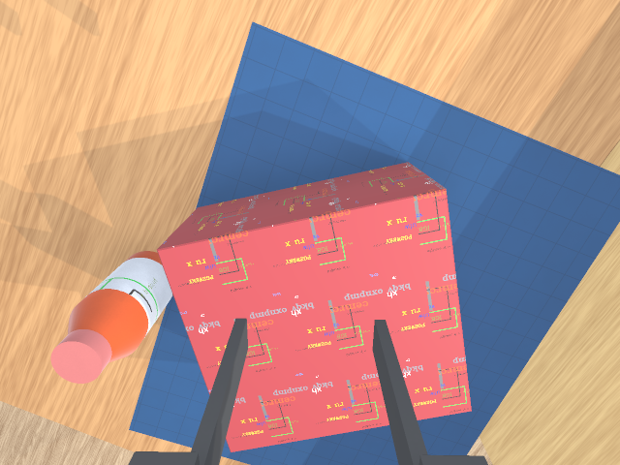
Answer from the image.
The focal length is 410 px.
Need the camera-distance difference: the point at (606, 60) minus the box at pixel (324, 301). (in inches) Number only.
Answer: 1.8
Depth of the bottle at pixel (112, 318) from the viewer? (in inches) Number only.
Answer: 10.4
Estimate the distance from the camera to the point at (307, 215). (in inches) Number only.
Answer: 9.6
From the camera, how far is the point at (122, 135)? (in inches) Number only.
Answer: 12.6
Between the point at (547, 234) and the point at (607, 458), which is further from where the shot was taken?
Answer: point at (607, 458)
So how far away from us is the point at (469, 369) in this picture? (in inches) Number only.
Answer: 15.3
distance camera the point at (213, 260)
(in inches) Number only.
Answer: 9.8
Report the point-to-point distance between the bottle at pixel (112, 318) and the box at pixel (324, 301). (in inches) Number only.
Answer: 5.4
